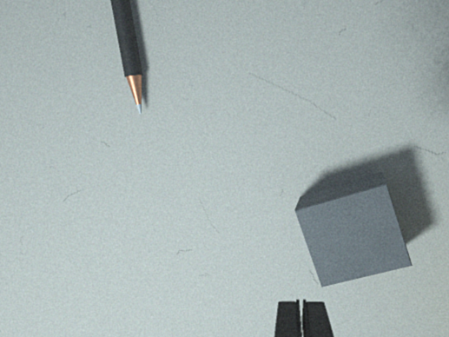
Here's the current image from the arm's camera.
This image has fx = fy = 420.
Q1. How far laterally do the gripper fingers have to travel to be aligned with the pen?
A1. left by 8.6 cm

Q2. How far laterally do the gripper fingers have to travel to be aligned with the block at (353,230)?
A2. right by 3.1 cm

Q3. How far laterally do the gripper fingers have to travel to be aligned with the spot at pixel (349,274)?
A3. right by 3.0 cm

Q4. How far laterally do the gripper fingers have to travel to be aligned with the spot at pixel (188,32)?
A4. left by 5.4 cm

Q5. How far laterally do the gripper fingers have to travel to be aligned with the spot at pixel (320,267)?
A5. right by 1.6 cm

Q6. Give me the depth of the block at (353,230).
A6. around 20.4 cm

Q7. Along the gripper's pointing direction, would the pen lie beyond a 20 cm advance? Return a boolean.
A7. false

